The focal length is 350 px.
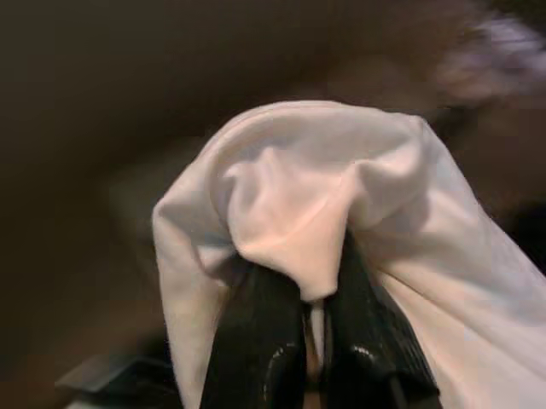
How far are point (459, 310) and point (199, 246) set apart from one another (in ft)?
0.254

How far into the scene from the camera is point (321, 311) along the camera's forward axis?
6.9 centimetres

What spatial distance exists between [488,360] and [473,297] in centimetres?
1.8

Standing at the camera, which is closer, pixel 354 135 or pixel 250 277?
pixel 250 277

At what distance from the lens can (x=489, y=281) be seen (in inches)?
4.16

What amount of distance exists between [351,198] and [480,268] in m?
0.052

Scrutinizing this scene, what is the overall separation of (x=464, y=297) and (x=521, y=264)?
0.090ft

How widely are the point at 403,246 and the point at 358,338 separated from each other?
0.171 feet

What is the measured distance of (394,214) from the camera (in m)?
0.102

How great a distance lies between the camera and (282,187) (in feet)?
0.281

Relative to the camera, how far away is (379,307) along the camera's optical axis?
6.4 cm

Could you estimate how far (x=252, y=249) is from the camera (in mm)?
75

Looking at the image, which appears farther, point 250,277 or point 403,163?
point 403,163

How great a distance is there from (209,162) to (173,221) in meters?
0.018

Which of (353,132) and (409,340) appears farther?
(353,132)

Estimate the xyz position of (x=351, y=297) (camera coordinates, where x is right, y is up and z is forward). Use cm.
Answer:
(1.4, -1.8, 6.5)

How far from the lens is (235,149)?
8.8 centimetres

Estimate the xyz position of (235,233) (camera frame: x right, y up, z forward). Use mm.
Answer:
(-9, -7, 79)

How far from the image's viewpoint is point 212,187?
8.5cm

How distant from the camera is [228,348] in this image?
0.201ft

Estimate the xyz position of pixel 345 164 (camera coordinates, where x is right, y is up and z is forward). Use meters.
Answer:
(0.019, 0.011, 0.095)
